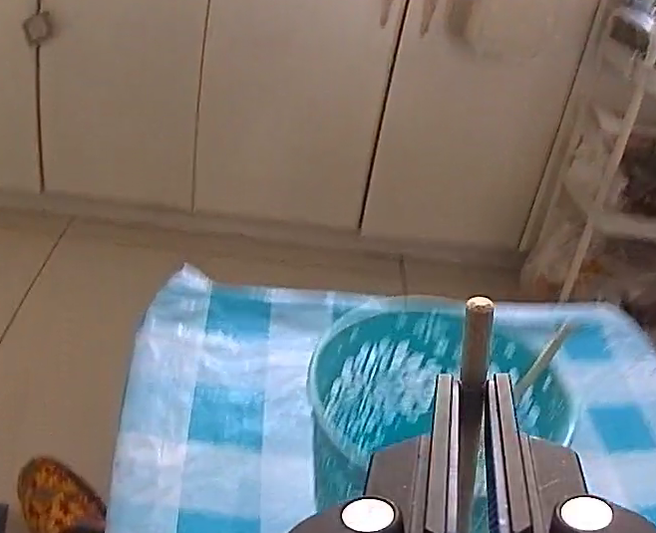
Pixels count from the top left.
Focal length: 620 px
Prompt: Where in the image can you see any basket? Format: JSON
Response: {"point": [356, 386]}

